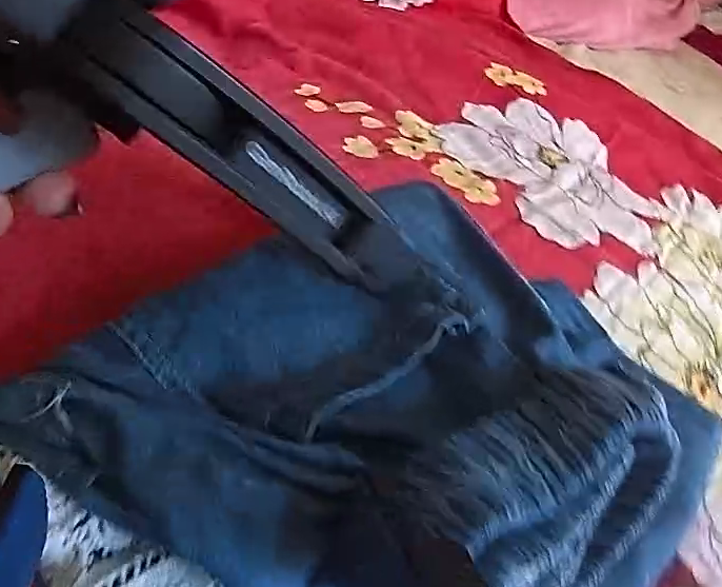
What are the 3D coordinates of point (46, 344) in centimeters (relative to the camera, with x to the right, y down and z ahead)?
(-11.5, 1.8, 21.6)

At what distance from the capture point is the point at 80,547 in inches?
5.80

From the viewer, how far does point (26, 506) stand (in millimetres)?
92

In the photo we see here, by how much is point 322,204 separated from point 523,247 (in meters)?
0.201

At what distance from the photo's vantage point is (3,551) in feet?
0.260

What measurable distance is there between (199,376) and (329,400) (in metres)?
0.038

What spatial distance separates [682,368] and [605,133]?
0.762ft

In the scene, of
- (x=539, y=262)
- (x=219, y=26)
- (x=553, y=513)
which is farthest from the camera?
(x=219, y=26)

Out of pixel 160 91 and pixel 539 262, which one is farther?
pixel 539 262

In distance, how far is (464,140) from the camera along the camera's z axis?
16.23 inches

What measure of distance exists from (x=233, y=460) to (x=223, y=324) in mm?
42

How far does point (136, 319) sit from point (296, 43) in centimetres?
34.7

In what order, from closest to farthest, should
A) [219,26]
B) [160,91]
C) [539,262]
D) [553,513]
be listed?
[160,91] → [553,513] → [539,262] → [219,26]

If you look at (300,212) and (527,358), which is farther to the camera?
(527,358)

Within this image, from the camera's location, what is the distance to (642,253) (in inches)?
14.88

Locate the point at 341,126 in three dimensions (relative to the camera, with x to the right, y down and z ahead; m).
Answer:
(-0.009, -0.101, 0.386)

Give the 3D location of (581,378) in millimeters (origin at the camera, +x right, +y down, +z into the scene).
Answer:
(69, 25, 189)

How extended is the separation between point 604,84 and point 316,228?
535 millimetres

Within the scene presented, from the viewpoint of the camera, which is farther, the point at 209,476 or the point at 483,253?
the point at 483,253

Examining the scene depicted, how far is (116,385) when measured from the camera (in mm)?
173

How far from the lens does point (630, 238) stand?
1.264 feet

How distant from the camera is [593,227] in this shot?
371 millimetres

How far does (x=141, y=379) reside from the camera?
0.175m
